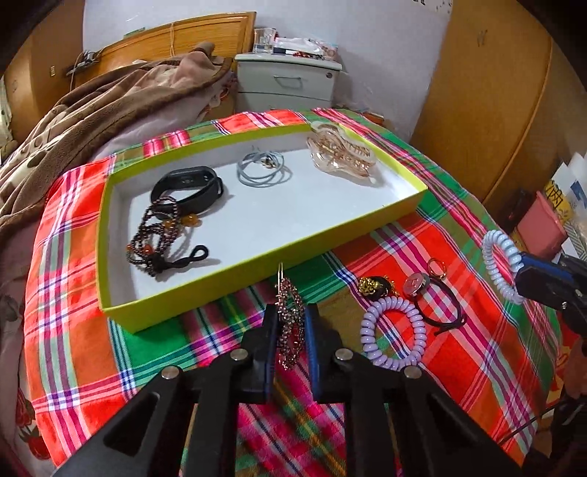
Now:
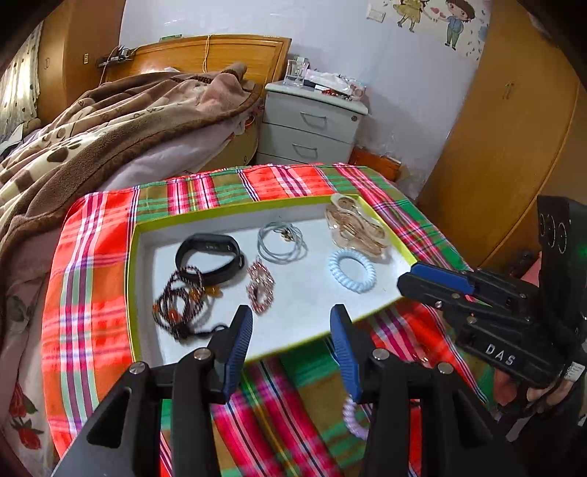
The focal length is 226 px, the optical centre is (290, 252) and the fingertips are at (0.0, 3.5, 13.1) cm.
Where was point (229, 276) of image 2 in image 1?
[208, 203]
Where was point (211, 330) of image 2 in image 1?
[188, 257]
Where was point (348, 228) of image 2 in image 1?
[330, 149]
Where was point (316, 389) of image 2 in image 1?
[321, 309]
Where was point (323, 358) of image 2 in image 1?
[326, 278]
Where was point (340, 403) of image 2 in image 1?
[355, 321]
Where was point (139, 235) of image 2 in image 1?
[113, 184]
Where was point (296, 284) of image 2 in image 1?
[281, 202]
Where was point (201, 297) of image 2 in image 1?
[177, 226]
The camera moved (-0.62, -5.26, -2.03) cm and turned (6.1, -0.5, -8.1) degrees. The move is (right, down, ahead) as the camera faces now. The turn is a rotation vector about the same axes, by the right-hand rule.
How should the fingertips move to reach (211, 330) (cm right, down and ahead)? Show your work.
Same point in image 1: (188, 257)
Lens distortion: too large to triangulate
Depth ≈ 16.2 cm
Right of the camera ≈ -6.2 cm
Down from the camera ≈ 6.1 cm
Offset = (right, down, depth) − fingertips = (-6.2, 6.1, 16.2) − (0.0, 3.5, 13.1) = (-6.2, 2.6, 3.1) cm
Between the fingers? no
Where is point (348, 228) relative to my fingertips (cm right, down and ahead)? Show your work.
Same point in image 1: (330, 149)
Lens distortion: too large to triangulate
Depth ≈ 25.0 cm
Right of the camera ≈ 6.7 cm
Down from the camera ≈ -2.7 cm
Offset = (right, down, depth) − fingertips = (6.7, -2.7, 25.0) − (0.0, 3.5, 13.1) = (6.7, -6.2, 11.9) cm
Between the fingers? no
